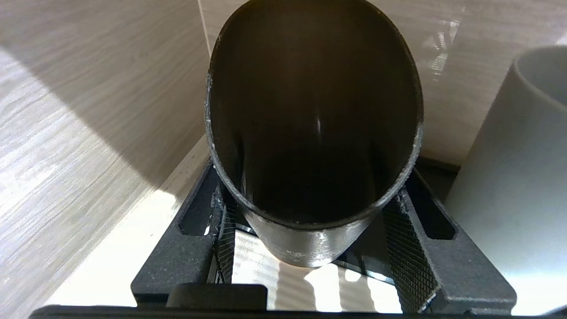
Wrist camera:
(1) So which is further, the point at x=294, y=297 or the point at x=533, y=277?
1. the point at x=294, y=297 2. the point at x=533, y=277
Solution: 1. the point at x=294, y=297
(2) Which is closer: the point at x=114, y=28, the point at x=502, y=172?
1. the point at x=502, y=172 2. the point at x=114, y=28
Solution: 1. the point at x=502, y=172
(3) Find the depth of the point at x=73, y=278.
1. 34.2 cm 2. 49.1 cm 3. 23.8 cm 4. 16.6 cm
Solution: 4. 16.6 cm
